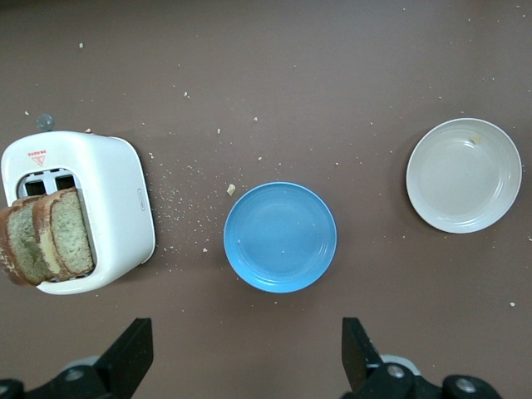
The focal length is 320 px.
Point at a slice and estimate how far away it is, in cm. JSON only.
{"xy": [58, 218], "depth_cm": 39.0}
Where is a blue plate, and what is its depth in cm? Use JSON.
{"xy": [279, 232], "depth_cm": 58.3}
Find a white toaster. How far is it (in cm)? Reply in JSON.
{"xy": [48, 162], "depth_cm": 42.0}
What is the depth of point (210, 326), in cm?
60.9
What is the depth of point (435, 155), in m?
0.55
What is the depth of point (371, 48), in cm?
55.4
